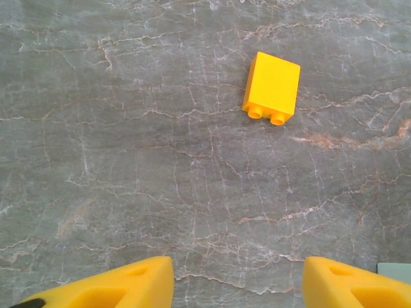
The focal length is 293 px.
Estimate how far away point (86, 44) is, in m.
0.18
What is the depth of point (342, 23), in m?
0.24
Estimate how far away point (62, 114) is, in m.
0.17
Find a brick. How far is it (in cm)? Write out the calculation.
Pixel: (272, 87)
Opposite edges: (266, 117), (278, 58)
Size in the image = sqrt((278 - 266)**2 + (117 - 58)**2) = 60 px
True size ~ 4.1 cm
Depth = focal length * true size / size in the image = 293 * 4.1 / 60 = 20.0 cm
